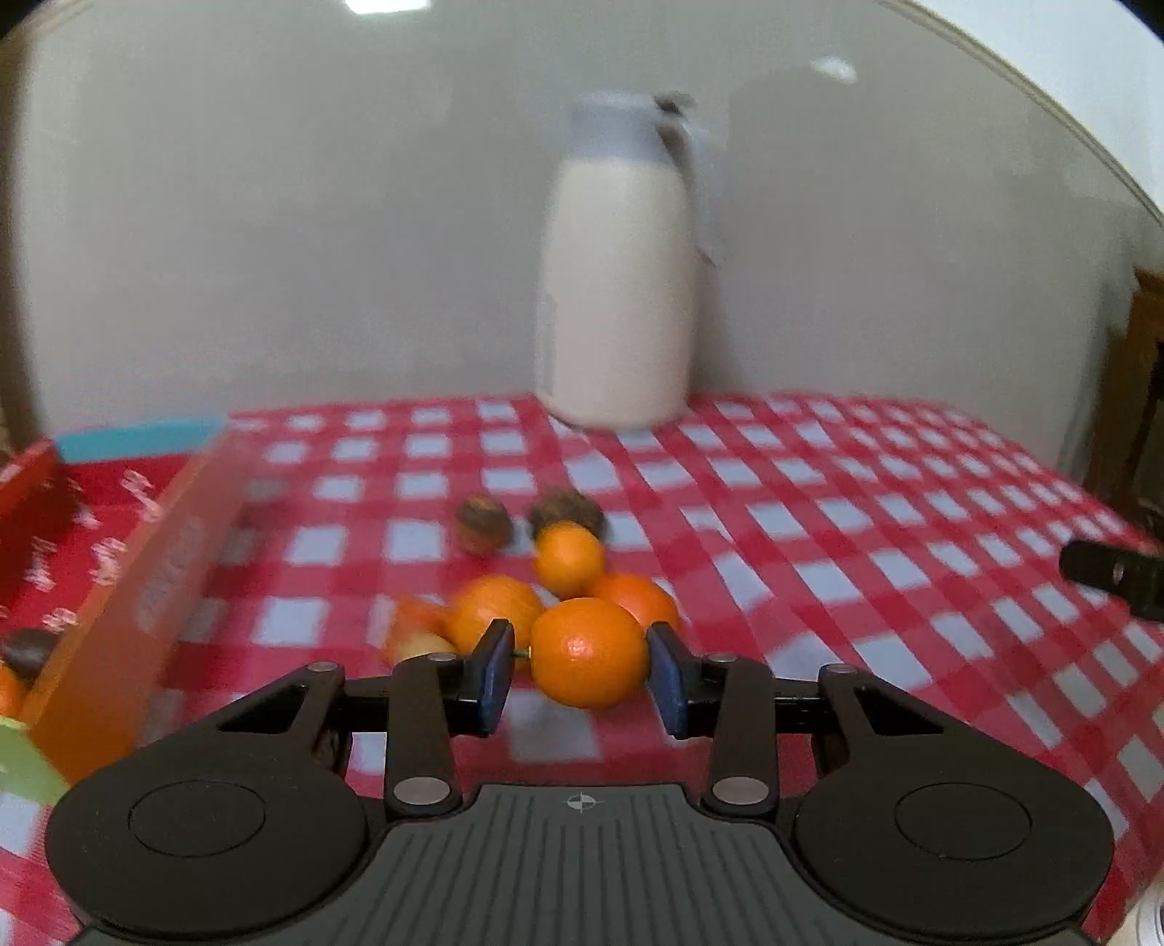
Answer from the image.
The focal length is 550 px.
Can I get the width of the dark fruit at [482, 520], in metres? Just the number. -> 0.029
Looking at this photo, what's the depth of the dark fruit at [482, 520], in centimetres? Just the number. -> 26.9
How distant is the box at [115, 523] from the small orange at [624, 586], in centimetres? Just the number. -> 32.8
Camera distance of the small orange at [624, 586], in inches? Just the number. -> 8.2
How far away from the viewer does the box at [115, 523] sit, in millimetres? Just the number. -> 260
